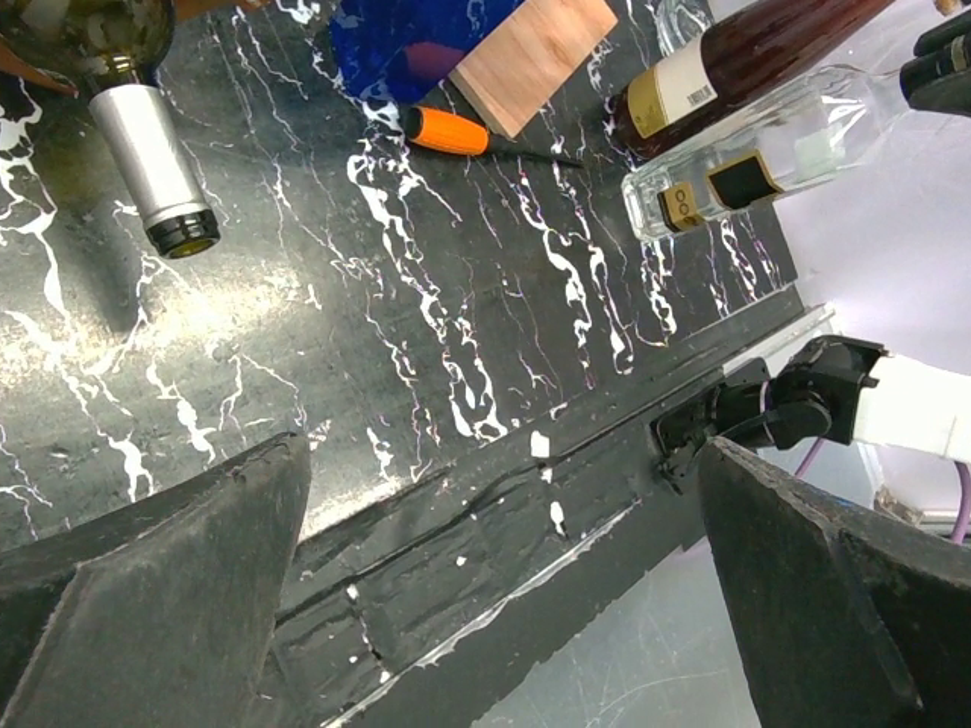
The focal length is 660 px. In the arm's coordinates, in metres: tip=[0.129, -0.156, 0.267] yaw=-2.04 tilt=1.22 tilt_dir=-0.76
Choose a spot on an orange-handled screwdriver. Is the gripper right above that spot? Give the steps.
Orange-handled screwdriver: at (445, 132)
Spot straight below the gripper: (202, 494)
Gap right in the image: about 0.123 m
Gap up in the image: about 0.254 m
Image right, in the arm's axes = (cos(yaw), sin(yaw)) = (cos(-2.04), sin(-2.04)) = (-0.452, -0.892)
Image up, in the arm's axes = (-sin(yaw), cos(yaw)) = (0.892, -0.452)
Move = gap right * image right + gap up * image up = 0.123 * (-0.452, -0.892) + 0.254 * (0.892, -0.452) = (0.171, -0.225) m
New position = tip + move = (0.129, -0.156) + (0.171, -0.225) = (0.300, -0.381) m
Distance to move = sqrt(0.171^2 + (-0.225)^2) = 0.283 m
Lined up (within 0.02 m)? 0.283 >= 0.02, so no
